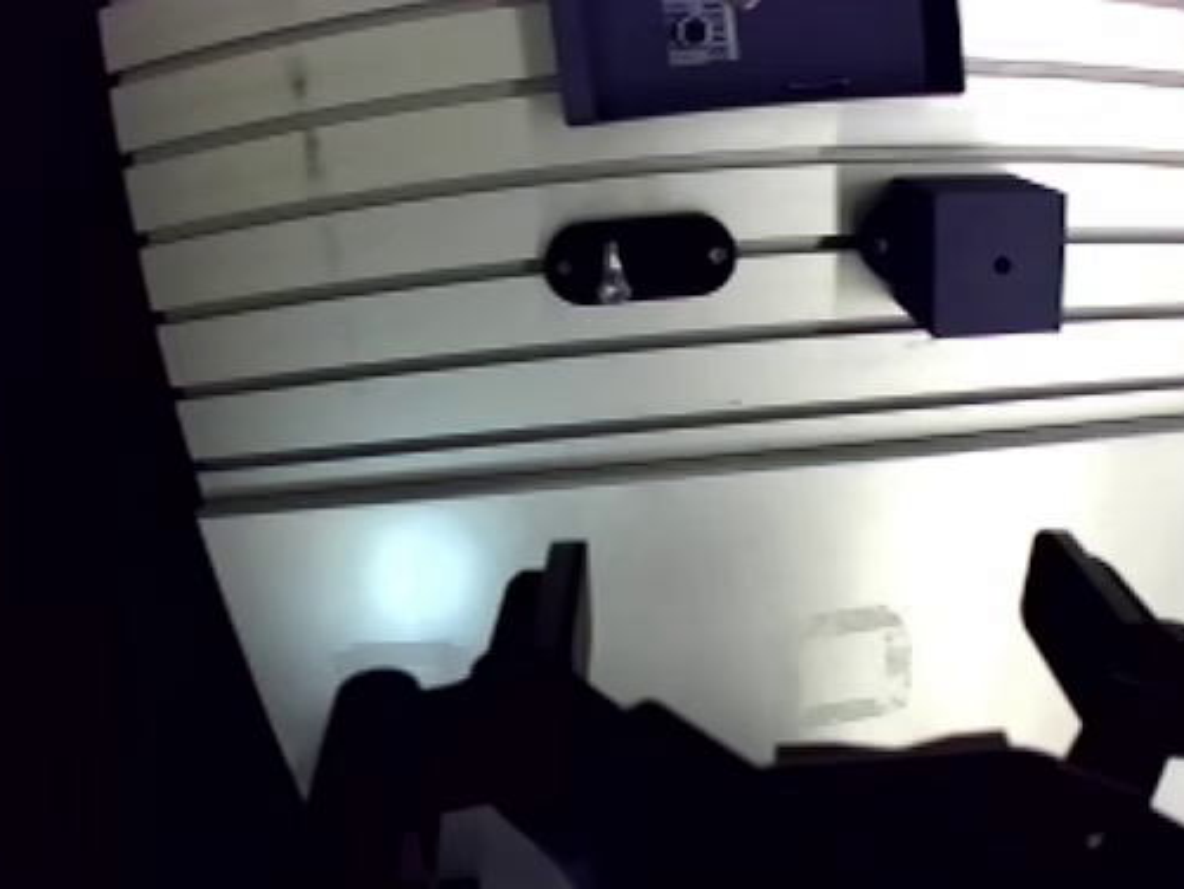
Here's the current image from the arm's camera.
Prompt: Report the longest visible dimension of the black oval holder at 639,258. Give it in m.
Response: 0.106 meters

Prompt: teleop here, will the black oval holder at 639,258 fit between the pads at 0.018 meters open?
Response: No

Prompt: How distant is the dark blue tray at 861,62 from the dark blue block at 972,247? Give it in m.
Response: 0.118 meters

